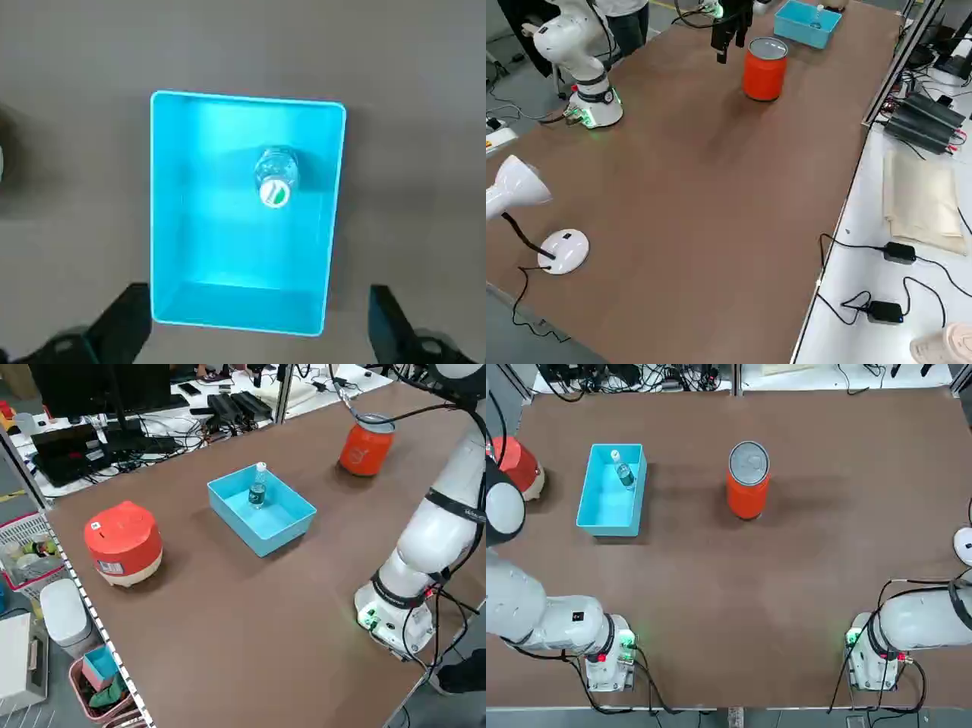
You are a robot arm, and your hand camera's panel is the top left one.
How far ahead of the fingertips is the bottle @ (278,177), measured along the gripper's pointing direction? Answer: Approx. 27cm.
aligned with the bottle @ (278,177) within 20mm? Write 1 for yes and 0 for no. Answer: 1
